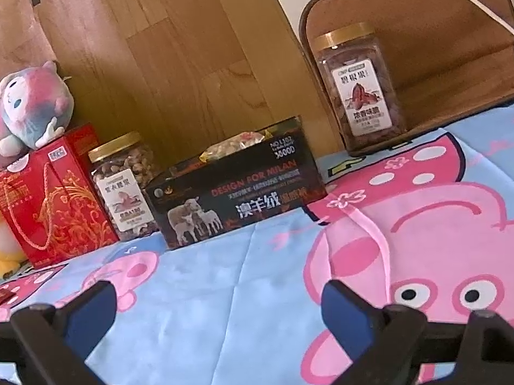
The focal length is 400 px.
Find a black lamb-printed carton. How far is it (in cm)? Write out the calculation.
Position in the image: (199, 198)
Endpoints: (153, 212), (312, 155)
Span in the image = √((312 - 153)² + (212 - 155)²) = 169 px
True span ≈ 19.2 cm
Distance = focal length · true span / span in the image = 400 · 19.2 / 169 = 45.4 cm
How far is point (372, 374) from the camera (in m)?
0.065
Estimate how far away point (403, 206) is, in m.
0.321
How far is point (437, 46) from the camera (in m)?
0.532
